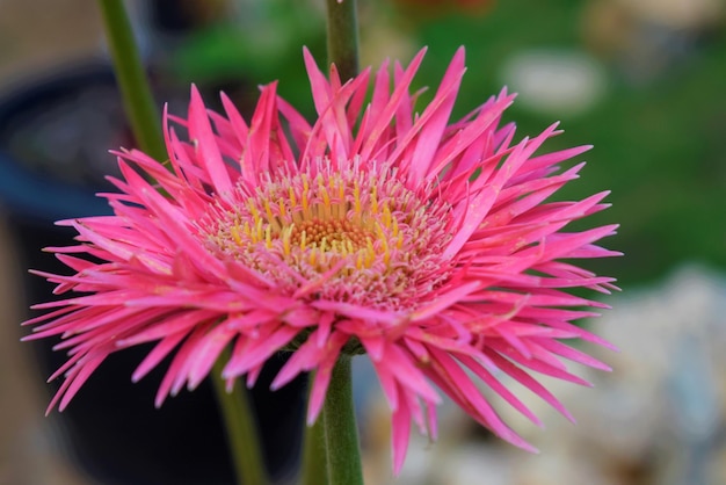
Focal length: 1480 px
Looking at this photo, what's the depth of the flower disc florets seen at (336, 234)? A rough figure will do. Answer in a sentence. The estimated depth of the flower disc florets seen at (336, 234) from the camera is 29 cm.
Looking at this photo, what's the depth of the surface at (375, 286)? A rough figure will do. Answer in a sentence. The estimated depth of the surface at (375, 286) from the camera is 27 cm.
Looking at this photo, what's the depth of the pink daisy-like bloom seen at (336, 253)? A rough figure will do. Answer in a sentence. The estimated depth of the pink daisy-like bloom seen at (336, 253) from the camera is 28 cm.
Looking at this photo, what's the depth of the surface at (520, 154)? A rough figure will do. Answer in a sentence. The estimated depth of the surface at (520, 154) from the camera is 26 cm.
Looking at this photo, what's the depth of the surface at (106, 318)? A rough figure will do. Answer in a sentence. The estimated depth of the surface at (106, 318) from the camera is 24 cm.
Looking at this photo, what's the depth of the surface at (283, 203)? A rough figure will do. Answer in a sentence. The estimated depth of the surface at (283, 203) from the camera is 28 cm.
What distance is there between the flower disc florets seen at (336, 234) and the surface at (520, 154)? A rough figure will do. Answer in a sentence. The straight-line distance between the flower disc florets seen at (336, 234) and the surface at (520, 154) is 5 cm.
